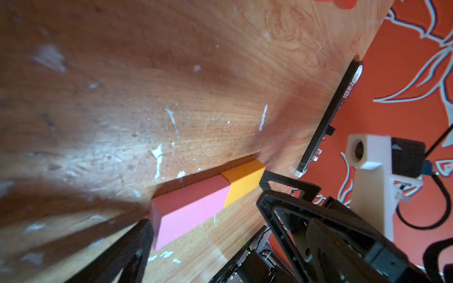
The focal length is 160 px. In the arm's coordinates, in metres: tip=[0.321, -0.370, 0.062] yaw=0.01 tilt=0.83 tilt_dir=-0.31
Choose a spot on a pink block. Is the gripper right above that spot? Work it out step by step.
Pink block: at (184, 207)
Where the gripper would land: (201, 196)
Gap right in the image ≈ -0.013 m
Gap up in the image ≈ 0.005 m (measured parallel to the ground, though from here the point appears below the landing spot)
Image right, in the arm's axes = (cos(yaw), sin(yaw)) = (cos(0.01), sin(0.01)) = (1.000, 0.010)
Image up, in the arm's axes = (-sin(yaw), cos(yaw)) = (-0.010, 1.000)
Move = gap right × image right + gap up × image up = -0.013 × (1.000, 0.010) + 0.005 × (-0.010, 1.000) = (-0.013, 0.005) m
New position = tip + move = (0.321, -0.370) + (-0.013, 0.005) = (0.308, -0.365) m
Distance to move = √((-0.013)² + 0.005²) = 0.014 m
Lined up (within 0.02 m)? 0.014 < 0.02, so yes
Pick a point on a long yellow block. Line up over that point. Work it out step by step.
Long yellow block: at (244, 176)
Where the gripper would land: (201, 196)
Gap right in the image ≈ 0.047 m
Gap up in the image ≈ -0.021 m (measured parallel to the ground, though from here the point appears above the landing spot)
Image right, in the arm's axes = (cos(yaw), sin(yaw)) = (cos(0.01), sin(0.01)) = (1.000, 0.010)
Image up, in the arm's axes = (-sin(yaw), cos(yaw)) = (-0.010, 1.000)
Move = gap right × image right + gap up × image up = 0.047 × (1.000, 0.010) + (-0.021) × (-0.010, 1.000) = (0.047, -0.021) m
New position = tip + move = (0.321, -0.370) + (0.047, -0.021) = (0.368, -0.391) m
Distance to move = √(0.047² + (-0.021)²) = 0.051 m
Lined up to begin with (within 0.02 m)? 0.051 ≥ 0.02, so no
